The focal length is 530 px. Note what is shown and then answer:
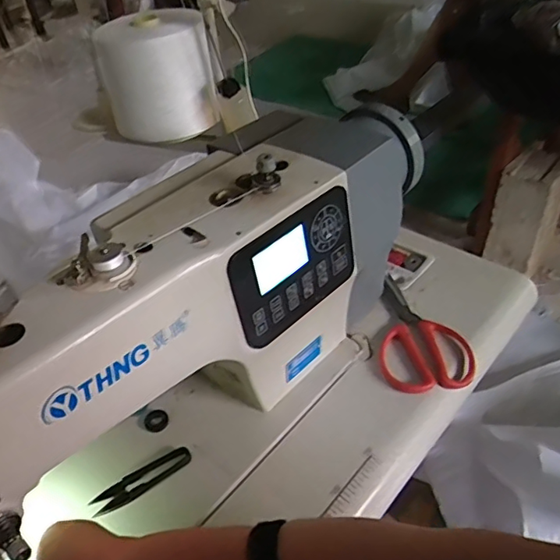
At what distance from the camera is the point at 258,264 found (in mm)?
442

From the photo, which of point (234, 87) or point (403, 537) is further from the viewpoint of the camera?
point (234, 87)

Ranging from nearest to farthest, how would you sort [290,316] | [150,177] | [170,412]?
[290,316], [170,412], [150,177]

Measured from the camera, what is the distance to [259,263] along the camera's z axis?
44.2 centimetres

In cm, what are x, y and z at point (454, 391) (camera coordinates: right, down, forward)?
(18.5, 11.9, 56.5)

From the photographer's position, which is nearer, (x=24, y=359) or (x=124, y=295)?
(x=24, y=359)

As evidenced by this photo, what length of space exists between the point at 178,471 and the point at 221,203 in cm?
26.1

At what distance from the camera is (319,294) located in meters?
0.520

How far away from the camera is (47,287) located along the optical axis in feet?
1.285

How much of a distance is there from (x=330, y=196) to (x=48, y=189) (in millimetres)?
1863

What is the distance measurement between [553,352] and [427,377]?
1.247 feet

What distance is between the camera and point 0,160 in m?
1.996

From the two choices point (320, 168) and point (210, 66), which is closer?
point (320, 168)

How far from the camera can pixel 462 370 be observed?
0.582 metres

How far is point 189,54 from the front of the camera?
0.751m

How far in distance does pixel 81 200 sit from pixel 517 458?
72.44 inches

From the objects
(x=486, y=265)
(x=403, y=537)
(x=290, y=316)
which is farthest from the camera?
(x=486, y=265)

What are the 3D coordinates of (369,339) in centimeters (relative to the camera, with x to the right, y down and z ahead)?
(10.6, 7.1, 63.2)

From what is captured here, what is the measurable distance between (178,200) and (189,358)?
0.141 meters

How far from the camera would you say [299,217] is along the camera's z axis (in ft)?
1.501

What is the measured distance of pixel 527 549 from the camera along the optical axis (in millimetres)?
308

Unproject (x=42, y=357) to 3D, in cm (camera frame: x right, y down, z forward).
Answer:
(-15.1, 4.9, 33.9)

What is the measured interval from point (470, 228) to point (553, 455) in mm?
1301
